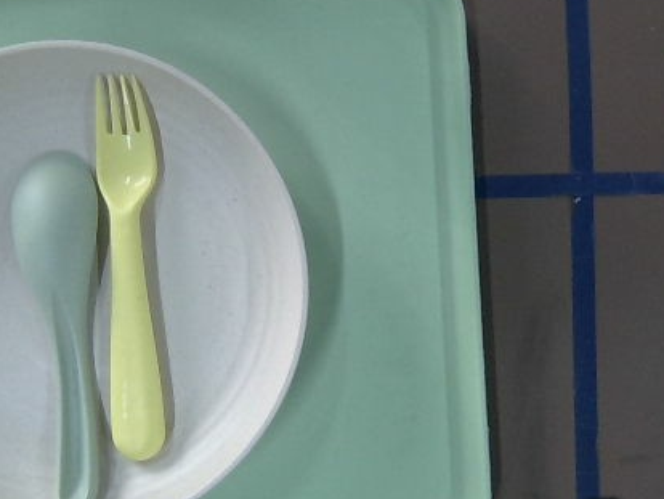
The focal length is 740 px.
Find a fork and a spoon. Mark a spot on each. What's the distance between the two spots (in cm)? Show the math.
Fork: pixel (125, 145), depth ≈ 31.2 cm
Spoon: pixel (55, 209), depth ≈ 30.6 cm
Difference in the image plane ≈ 3.9 cm
Depth difference = 31.2 − 30.6 = 0.6 cm
Straight-line distance = √(difference in the image plane² + depth difference²) = √(3.9² + 0.6²) = 3.9 cm
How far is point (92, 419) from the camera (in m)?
0.32
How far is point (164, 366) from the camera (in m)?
0.32
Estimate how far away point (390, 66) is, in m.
0.32
